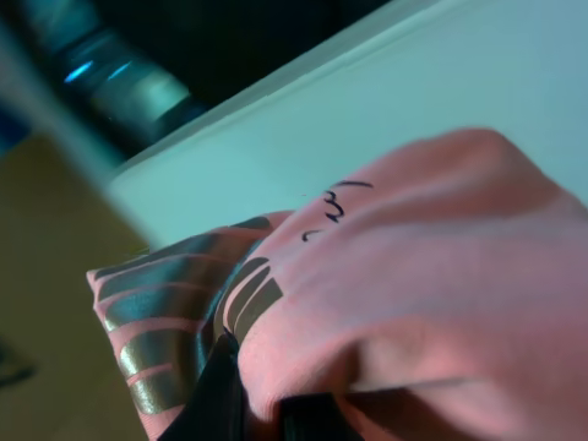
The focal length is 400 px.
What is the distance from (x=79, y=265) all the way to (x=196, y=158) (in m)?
0.524

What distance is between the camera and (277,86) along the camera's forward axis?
540 millimetres

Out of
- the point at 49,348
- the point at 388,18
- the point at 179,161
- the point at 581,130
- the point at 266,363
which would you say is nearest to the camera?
the point at 266,363

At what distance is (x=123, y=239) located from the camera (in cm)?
107.7

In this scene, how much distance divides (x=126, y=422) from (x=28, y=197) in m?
0.602

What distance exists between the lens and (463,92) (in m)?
0.395

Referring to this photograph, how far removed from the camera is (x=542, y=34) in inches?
13.15

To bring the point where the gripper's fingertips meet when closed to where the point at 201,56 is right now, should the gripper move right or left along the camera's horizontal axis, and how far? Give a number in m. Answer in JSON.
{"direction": "left", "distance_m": 0.162}

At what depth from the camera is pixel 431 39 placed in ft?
1.265

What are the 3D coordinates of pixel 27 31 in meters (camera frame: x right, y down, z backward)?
(-0.646, -0.460, -0.907)

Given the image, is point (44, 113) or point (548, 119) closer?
point (548, 119)

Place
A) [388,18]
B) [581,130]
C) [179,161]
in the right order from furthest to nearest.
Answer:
[179,161], [388,18], [581,130]

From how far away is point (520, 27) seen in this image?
0.340 m

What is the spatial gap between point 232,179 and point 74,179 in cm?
57.4

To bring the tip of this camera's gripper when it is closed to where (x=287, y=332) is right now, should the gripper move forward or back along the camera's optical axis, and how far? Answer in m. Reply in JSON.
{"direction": "back", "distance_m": 0.020}

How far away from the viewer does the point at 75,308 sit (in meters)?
0.985

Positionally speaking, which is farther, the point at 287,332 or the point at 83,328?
the point at 83,328

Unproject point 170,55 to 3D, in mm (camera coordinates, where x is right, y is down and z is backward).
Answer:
(-239, -319, -749)

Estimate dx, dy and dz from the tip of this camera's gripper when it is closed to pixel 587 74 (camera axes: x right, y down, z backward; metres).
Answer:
(0.233, -0.147, -0.227)

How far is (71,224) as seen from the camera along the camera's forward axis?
3.304 feet

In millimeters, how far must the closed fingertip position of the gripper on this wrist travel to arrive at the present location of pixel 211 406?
36

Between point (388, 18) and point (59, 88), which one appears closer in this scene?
point (388, 18)

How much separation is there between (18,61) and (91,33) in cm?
30.4

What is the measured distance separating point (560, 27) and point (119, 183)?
0.986m

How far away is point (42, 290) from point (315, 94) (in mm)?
865

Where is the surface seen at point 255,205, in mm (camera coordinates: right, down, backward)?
(-72, -28, -722)

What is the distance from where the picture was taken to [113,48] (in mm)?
821
